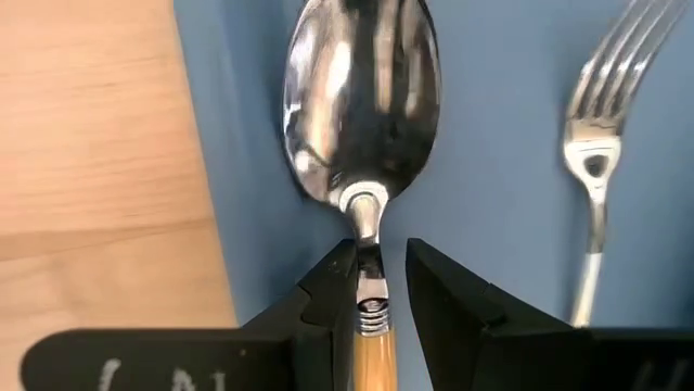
Query: In image terms, which way, left or right, should the gripper shift to go from the spoon at (362, 77) over to the fork at (613, 71)?
A) right B) left
Result: A
Query: In a pixel editor, which arrow, left or right, would you hold to drag a marker placed on the spoon at (362, 77) over to the fork at (613, 71)?
A) right B) left
Result: A
